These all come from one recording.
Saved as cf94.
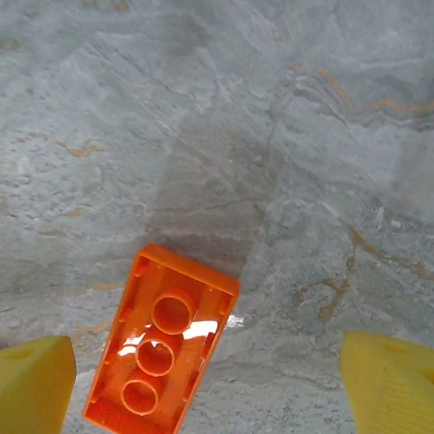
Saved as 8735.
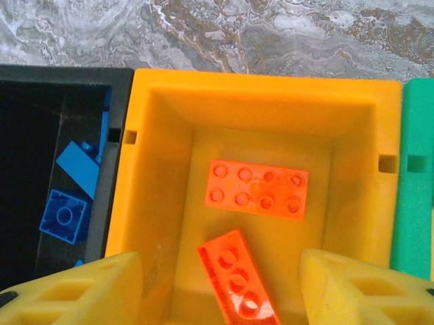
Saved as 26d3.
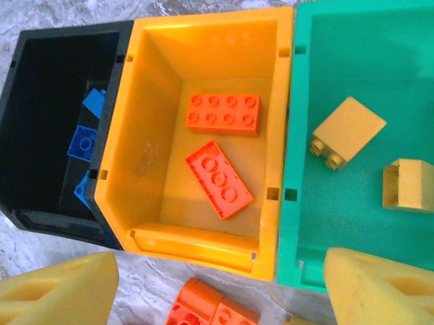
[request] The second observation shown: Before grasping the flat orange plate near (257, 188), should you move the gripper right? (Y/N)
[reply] Y.
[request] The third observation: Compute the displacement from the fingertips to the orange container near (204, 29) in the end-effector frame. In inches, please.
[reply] Left by 0 inches, then up by 3 inches, then forward by 6 inches.
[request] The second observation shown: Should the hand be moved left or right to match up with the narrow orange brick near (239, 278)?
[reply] Right.
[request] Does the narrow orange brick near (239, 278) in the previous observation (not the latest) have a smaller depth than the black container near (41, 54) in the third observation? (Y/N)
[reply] Y.
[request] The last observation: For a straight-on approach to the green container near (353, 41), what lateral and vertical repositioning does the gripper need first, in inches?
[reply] Right by 4 inches, then up by 3 inches.
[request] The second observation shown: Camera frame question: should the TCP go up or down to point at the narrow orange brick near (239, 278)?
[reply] Down.
